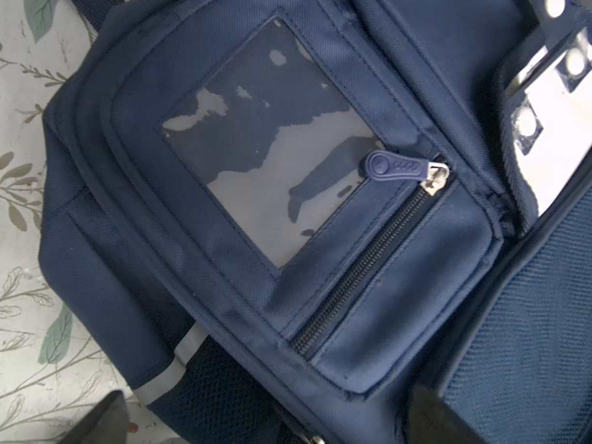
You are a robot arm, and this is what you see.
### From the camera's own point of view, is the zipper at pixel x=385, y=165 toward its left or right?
right

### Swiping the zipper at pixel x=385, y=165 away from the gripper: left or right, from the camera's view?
right

